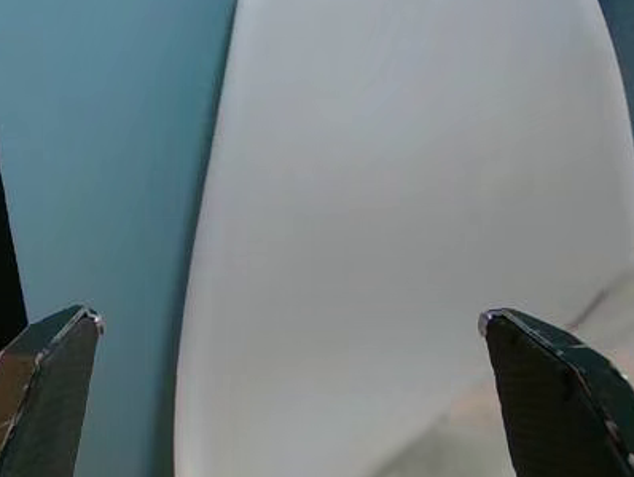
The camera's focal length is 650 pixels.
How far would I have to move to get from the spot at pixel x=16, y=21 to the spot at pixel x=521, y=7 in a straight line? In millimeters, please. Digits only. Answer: 335
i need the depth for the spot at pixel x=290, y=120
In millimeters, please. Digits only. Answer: 409
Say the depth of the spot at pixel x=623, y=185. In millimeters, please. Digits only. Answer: 517
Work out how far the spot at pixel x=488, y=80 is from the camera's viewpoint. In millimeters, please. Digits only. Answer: 470
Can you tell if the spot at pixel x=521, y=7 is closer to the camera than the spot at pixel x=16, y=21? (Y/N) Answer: N
